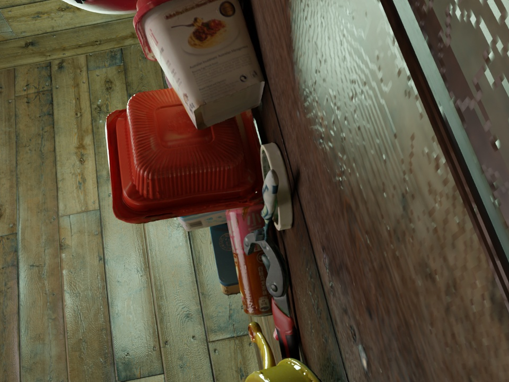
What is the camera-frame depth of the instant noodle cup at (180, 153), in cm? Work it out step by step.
Edges: (107, 156), (259, 156)
True size across the line of sight ~ 17.7 cm
Apparent size = 259 - 107 = 152 px
Focal length ~ 490 px
Depth = focal length * true size / apparent size = 490 * 17.7 / 152 = 57.1 cm
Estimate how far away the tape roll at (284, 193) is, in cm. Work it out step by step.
Edges: (268, 143), (286, 229)
True size across the line of sight ~ 8.7 cm
Apparent size = sqrt((286 - 268)**2 + (229 - 143)**2) = 88 px
Depth = focal length * true size / apparent size = 490 * 8.7 / 88 = 48.4 cm
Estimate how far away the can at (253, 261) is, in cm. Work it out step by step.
Edges: (244, 207), (253, 315)
True size across the line of sight ~ 14.2 cm
Apparent size = sqrt((253 - 244)**2 + (315 - 207)**2) = 108 px
Depth = focal length * true size / apparent size = 490 * 14.2 / 108 = 64.4 cm
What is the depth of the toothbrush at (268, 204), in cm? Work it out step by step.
Edges: (271, 169), (266, 238)
True size across the line of sight ~ 6.7 cm
Apparent size = sqrt((271 - 266)**2 + (238 - 169)**2) = 69 px
Depth = focal length * true size / apparent size = 490 * 6.7 / 69 = 47.6 cm
